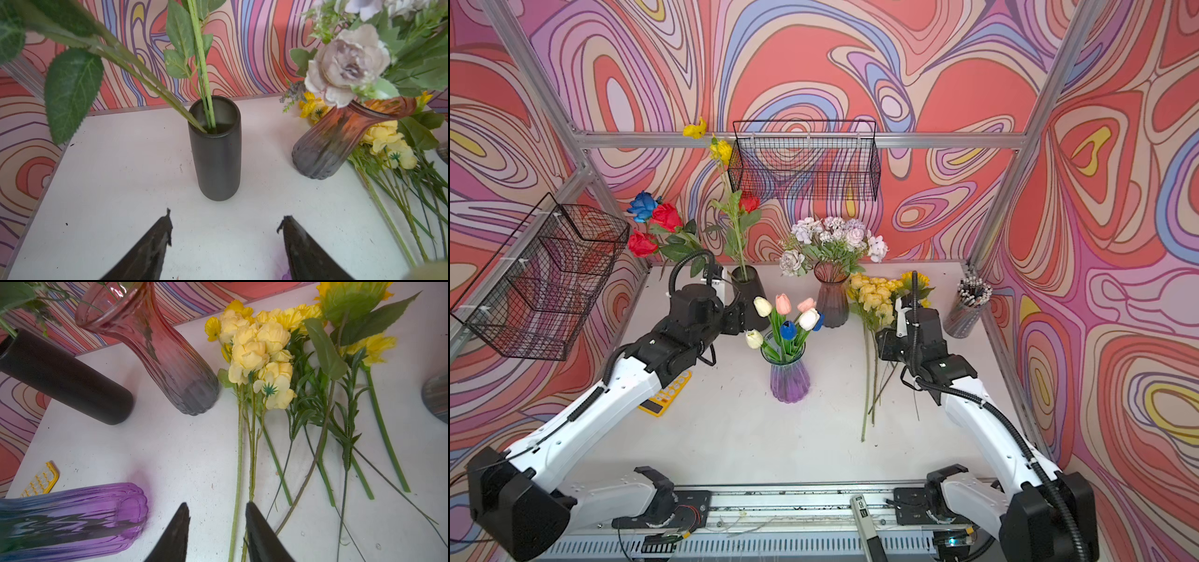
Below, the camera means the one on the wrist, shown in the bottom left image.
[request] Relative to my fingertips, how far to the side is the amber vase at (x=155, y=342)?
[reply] Left 8.1 cm.
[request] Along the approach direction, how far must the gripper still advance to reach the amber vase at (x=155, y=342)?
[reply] 16.3 cm.
